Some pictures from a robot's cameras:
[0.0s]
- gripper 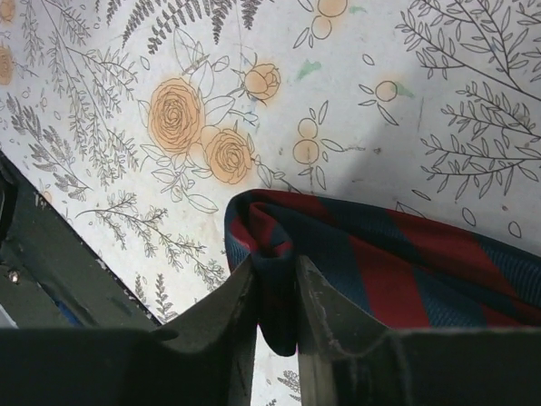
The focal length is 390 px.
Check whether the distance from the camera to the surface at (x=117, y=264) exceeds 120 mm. Yes
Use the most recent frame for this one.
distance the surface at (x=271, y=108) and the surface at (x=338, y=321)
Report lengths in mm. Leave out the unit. 121
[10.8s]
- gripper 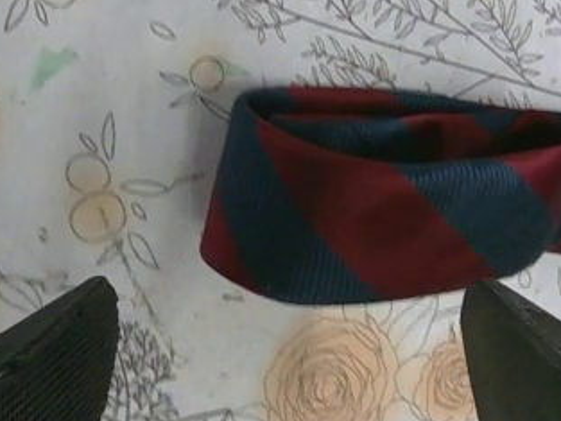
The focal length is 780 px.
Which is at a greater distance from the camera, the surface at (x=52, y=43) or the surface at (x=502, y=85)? surface at (x=502, y=85)
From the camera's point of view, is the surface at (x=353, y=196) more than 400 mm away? No
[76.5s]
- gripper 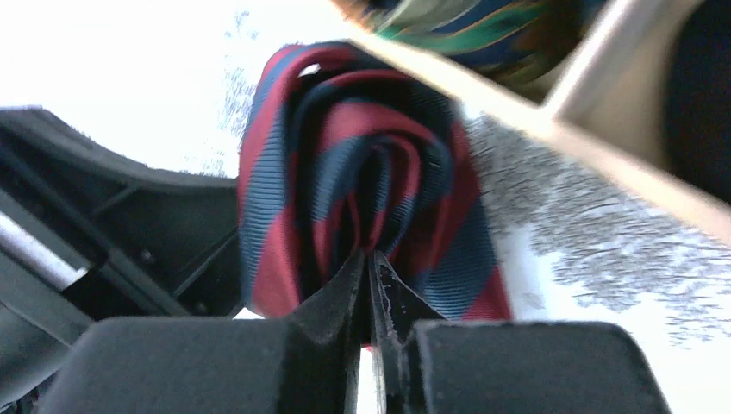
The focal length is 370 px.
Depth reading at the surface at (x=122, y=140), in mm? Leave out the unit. 314
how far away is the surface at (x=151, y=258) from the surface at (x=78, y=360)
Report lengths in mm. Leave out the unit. 121
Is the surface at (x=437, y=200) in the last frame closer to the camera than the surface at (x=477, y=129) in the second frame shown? Yes
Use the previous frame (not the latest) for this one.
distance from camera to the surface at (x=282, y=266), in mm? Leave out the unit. 161
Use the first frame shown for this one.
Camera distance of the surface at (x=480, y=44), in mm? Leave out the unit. 135
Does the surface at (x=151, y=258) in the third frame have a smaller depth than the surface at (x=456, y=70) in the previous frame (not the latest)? Yes
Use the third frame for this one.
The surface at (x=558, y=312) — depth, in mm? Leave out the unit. 134
